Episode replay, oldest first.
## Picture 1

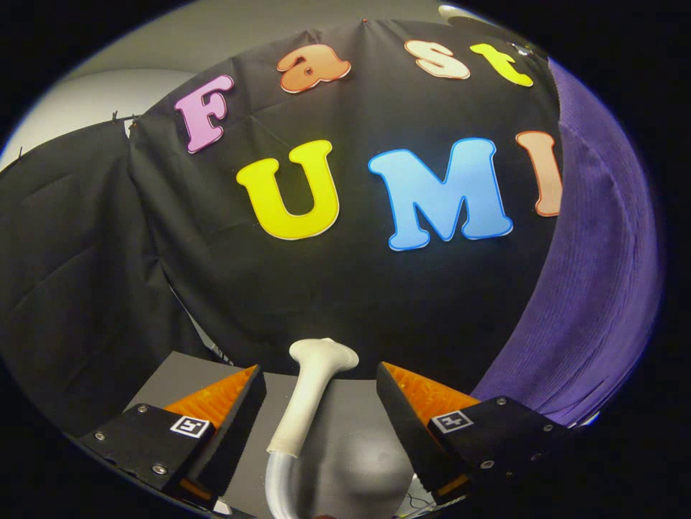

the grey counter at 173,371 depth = 34 centimetres
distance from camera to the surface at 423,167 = 54 centimetres
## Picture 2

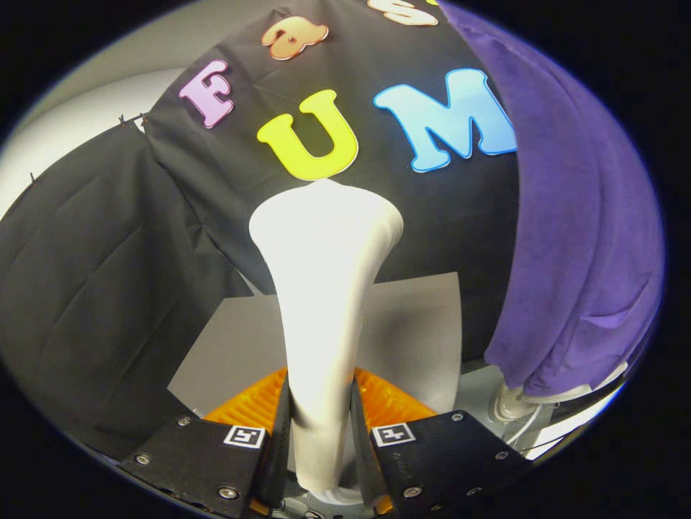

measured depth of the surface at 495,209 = 57 centimetres
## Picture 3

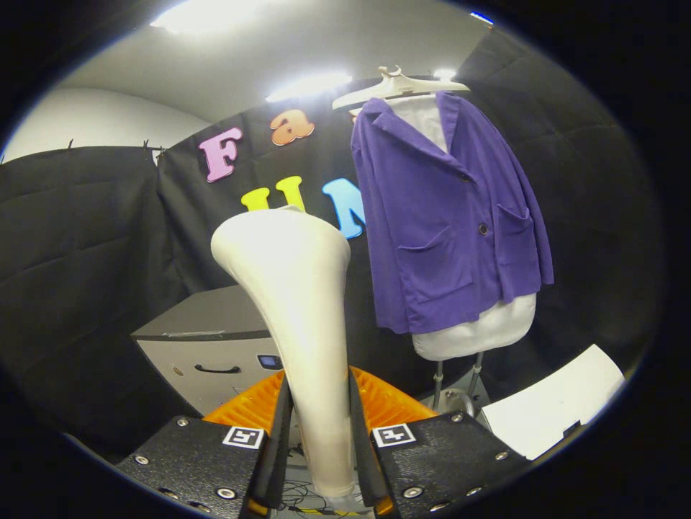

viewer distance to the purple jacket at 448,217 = 46 centimetres
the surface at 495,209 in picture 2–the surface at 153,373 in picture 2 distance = 139 centimetres
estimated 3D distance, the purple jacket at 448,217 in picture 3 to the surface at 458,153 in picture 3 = 17 centimetres
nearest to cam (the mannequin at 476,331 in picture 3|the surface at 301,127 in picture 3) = the mannequin at 476,331 in picture 3
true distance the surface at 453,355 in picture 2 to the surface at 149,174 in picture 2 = 117 centimetres
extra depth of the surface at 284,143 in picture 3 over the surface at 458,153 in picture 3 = 59 centimetres
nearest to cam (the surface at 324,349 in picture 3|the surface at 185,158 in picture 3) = the surface at 324,349 in picture 3
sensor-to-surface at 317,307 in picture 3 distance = 12 centimetres
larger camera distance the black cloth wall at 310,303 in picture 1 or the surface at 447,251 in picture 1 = the black cloth wall at 310,303 in picture 1
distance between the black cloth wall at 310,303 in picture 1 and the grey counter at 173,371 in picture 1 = 48 centimetres
